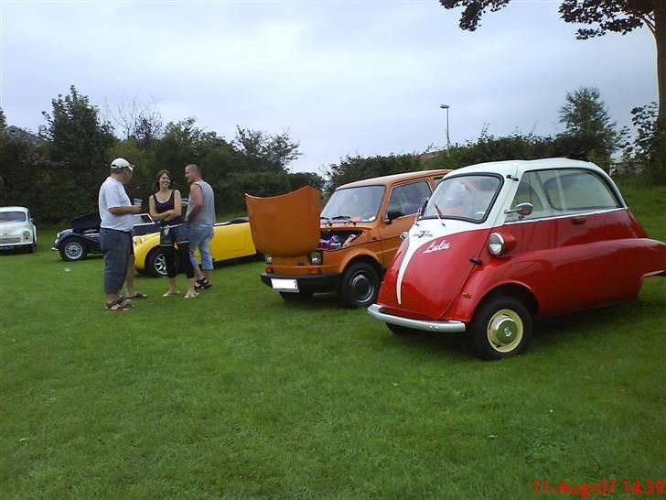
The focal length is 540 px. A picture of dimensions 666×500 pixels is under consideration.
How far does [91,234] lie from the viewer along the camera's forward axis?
15.6m

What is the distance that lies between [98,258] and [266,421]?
13.6 meters

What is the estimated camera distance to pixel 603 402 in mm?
3477

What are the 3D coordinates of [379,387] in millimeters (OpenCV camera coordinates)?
(340, 1012, 3988)

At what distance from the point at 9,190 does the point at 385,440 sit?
29.1 m

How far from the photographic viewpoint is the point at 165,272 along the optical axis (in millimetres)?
10906

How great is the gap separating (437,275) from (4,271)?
39.2 ft

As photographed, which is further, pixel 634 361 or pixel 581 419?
pixel 634 361

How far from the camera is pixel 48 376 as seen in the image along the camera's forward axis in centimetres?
454

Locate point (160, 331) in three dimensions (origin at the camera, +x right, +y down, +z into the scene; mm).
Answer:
(-1898, 891, 5969)

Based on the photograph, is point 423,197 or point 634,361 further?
point 423,197

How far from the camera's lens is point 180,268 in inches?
435

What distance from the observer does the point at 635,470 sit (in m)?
2.69

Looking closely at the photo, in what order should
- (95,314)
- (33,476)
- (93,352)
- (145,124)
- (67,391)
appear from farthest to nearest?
1. (145,124)
2. (95,314)
3. (93,352)
4. (67,391)
5. (33,476)

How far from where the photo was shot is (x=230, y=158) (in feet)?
103

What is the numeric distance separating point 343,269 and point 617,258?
297 cm

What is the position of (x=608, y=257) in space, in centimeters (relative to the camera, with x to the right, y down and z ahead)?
(253, 7, 497)

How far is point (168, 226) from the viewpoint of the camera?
772 centimetres

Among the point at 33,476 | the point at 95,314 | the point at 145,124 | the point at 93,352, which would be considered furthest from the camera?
the point at 145,124

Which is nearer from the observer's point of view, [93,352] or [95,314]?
[93,352]

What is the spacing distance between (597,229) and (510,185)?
0.97 meters

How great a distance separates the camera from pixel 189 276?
7871 millimetres

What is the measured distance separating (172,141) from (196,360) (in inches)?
1052
